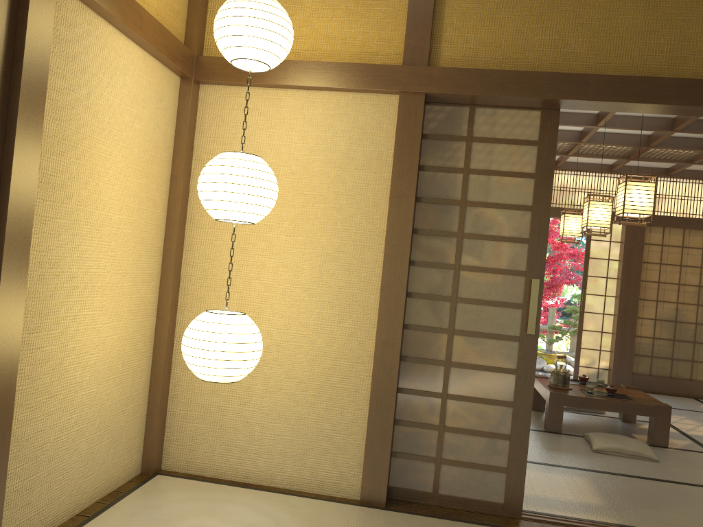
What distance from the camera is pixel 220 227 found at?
3476 millimetres

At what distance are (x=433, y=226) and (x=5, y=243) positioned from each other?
2.12 m

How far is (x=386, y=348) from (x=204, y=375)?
3.42ft

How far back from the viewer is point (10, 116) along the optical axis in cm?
212

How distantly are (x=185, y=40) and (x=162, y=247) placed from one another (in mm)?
1172

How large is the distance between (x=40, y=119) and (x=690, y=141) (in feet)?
21.6

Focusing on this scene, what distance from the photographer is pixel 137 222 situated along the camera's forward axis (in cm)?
311

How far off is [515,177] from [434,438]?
1520mm

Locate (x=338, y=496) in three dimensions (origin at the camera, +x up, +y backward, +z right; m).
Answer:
(-1.28, -3.34, -0.07)

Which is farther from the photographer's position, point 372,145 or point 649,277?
point 649,277

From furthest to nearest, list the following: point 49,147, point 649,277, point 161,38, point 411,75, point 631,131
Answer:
point 649,277 > point 631,131 > point 411,75 > point 161,38 > point 49,147

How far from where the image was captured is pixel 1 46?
6.79ft

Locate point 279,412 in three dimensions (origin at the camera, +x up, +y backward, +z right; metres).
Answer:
(-0.83, -3.40, -0.40)

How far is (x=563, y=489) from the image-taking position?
380 cm

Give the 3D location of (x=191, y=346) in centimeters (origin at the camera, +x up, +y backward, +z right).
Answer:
(-36, -261, -69)

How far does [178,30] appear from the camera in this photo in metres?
3.36

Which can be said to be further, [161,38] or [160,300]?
[160,300]

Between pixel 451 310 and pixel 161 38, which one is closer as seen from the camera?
pixel 161 38

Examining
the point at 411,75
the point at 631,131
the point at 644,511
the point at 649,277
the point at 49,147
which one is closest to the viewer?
the point at 49,147

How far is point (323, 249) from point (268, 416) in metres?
0.98

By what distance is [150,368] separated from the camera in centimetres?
341

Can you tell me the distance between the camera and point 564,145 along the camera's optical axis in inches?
284

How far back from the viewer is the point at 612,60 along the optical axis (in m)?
3.18
